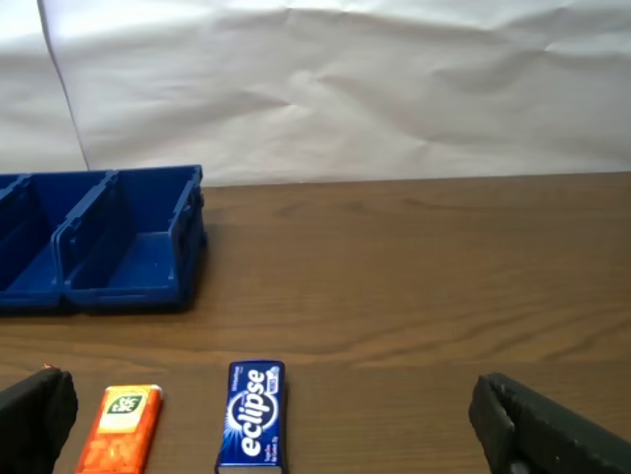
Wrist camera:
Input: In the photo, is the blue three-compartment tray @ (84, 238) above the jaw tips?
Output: Yes.
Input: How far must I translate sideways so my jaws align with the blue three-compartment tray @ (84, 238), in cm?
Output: To line the gripper up with the blue three-compartment tray @ (84, 238), it needs to move 17.9 centimetres left.
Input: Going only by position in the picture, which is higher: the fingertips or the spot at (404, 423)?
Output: In the picture, the fingertips appear higher than the spot at (404, 423).
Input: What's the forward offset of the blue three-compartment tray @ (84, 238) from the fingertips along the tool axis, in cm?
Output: The along-axis distance from the fingertips to the blue three-compartment tray @ (84, 238) works out to 26.7 centimetres.
